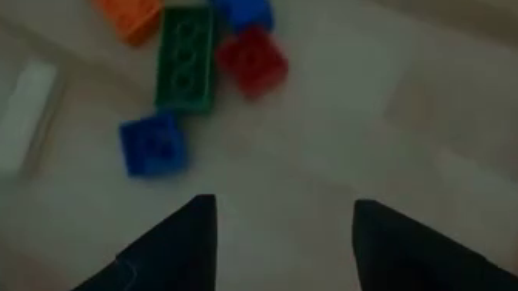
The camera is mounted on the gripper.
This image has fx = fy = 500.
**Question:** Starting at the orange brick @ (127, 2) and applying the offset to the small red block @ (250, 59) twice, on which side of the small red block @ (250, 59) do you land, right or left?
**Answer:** right

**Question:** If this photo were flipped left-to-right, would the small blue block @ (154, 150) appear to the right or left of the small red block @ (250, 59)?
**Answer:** right

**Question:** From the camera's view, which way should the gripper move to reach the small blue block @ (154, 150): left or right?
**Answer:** left

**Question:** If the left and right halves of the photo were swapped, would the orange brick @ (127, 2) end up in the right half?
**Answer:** yes

